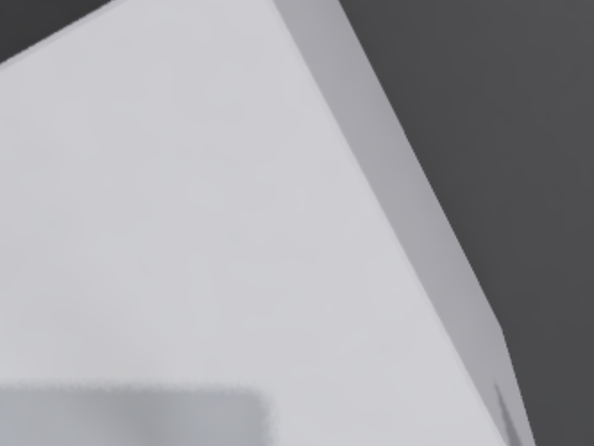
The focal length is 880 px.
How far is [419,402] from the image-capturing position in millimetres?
147

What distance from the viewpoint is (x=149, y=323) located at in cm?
14.5

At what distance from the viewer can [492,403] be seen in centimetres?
15.8

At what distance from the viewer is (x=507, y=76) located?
219 millimetres

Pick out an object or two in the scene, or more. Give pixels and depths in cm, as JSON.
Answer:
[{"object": "box", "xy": [160, 330], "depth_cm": 14.5}]

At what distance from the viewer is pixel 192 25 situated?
0.126 m

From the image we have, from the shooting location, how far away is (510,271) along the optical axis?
0.784 ft
